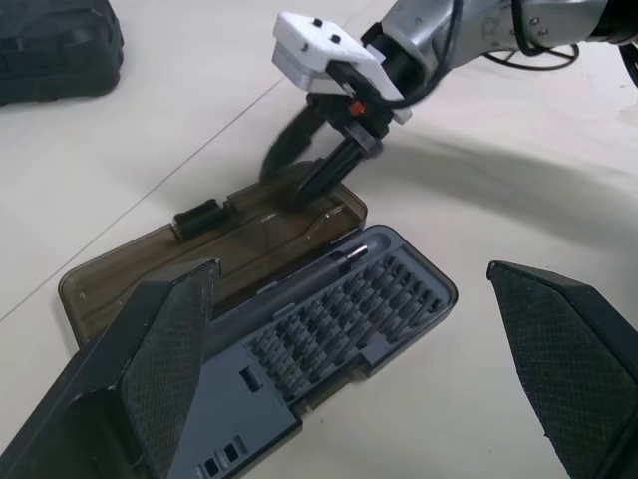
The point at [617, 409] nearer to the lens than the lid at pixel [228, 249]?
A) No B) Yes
B) Yes
